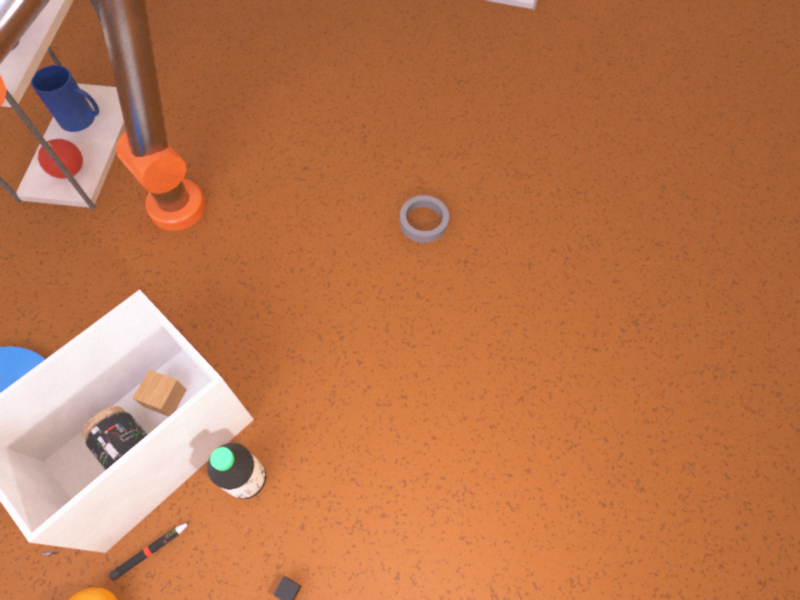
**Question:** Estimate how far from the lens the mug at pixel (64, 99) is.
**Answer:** The depth is 1209 mm.

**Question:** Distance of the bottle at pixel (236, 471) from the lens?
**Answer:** It's 855 mm away.

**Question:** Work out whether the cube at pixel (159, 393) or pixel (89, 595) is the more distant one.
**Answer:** The cube at pixel (159, 393), it's more distant.

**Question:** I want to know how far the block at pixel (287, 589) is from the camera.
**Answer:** That's 884 mm.

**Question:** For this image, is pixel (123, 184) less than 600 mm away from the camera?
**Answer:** No

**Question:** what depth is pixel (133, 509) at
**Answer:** Its depth is about 899 mm.

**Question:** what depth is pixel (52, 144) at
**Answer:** About 1173 mm from the camera.

